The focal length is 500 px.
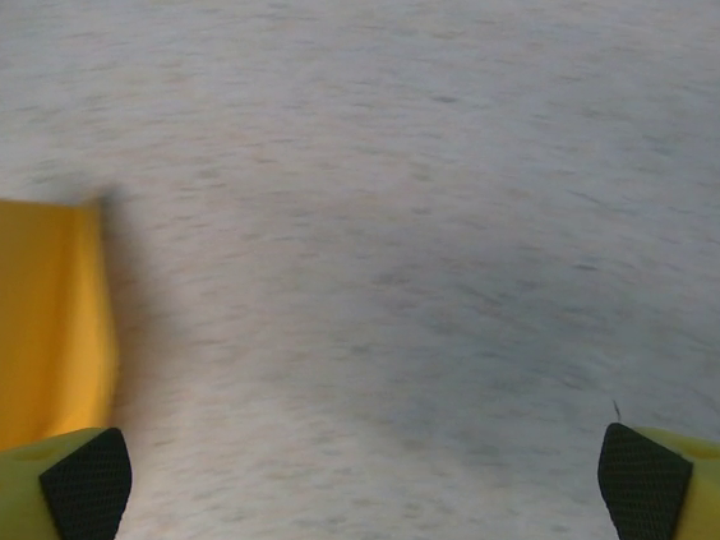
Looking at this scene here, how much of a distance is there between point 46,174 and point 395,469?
217 mm

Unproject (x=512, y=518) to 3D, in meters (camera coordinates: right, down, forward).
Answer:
(0.056, 0.092, 0.184)

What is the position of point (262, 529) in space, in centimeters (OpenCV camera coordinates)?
(-3.7, 9.9, 18.9)

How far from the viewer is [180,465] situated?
198mm

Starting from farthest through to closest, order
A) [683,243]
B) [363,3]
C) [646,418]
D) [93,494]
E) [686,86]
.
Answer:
1. [363,3]
2. [686,86]
3. [683,243]
4. [646,418]
5. [93,494]

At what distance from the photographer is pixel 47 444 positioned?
0.274 ft

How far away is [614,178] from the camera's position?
22.3 centimetres

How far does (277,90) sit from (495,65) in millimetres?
110

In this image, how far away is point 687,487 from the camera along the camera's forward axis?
0.071 m

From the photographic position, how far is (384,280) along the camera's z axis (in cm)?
21.6

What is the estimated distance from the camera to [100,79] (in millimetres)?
262

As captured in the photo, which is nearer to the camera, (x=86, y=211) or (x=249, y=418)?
(x=249, y=418)

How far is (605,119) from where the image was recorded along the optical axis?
23.3 centimetres

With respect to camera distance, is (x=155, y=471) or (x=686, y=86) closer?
(x=155, y=471)

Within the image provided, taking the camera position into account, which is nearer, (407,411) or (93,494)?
(93,494)

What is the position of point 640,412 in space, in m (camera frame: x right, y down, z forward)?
(0.108, 0.055, 0.192)

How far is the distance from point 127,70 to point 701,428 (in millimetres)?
312

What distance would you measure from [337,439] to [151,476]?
76mm

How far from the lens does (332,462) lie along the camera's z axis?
19.5 cm

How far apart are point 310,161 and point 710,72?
19.6 cm

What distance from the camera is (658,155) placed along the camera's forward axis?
0.739 ft

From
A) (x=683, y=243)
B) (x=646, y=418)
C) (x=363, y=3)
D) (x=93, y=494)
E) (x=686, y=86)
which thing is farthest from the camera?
(x=363, y=3)

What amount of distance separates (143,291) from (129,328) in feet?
0.057
